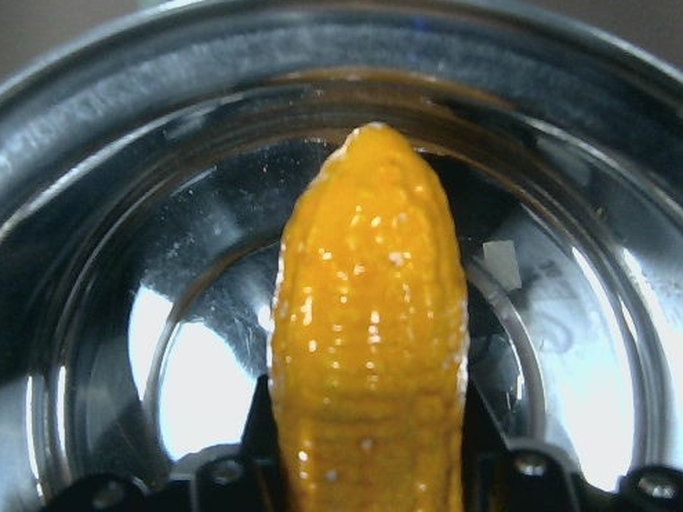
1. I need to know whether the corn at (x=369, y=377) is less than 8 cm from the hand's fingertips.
Yes.
